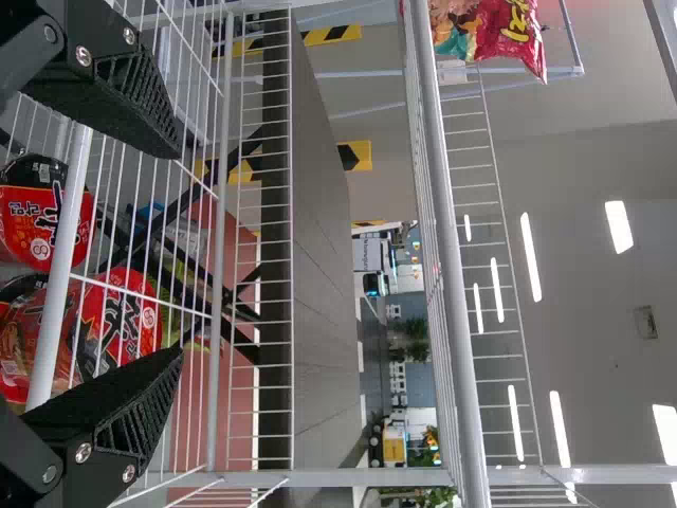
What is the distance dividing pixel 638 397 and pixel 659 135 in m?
1.415

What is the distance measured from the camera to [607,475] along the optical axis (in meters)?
0.424

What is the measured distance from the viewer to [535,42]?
58.9 centimetres

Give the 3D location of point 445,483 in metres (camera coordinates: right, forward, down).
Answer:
(0.109, 0.438, 0.246)

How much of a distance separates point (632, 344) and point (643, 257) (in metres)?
0.479

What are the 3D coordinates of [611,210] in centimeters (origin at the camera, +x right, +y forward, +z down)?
(150.5, 231.6, -23.3)

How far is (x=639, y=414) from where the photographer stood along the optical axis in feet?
7.226

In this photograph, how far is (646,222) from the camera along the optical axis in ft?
7.440

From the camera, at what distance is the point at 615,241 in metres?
2.312

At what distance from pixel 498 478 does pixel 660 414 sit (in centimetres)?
237.2

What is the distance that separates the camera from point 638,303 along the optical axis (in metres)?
2.248

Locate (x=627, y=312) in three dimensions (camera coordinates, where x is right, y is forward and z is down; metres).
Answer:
(1.558, 2.261, 0.336)

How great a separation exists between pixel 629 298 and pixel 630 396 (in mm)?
523

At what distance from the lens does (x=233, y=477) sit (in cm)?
47.0

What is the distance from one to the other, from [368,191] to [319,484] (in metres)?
1.648

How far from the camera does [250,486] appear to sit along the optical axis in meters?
0.460

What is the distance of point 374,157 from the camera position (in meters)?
1.746
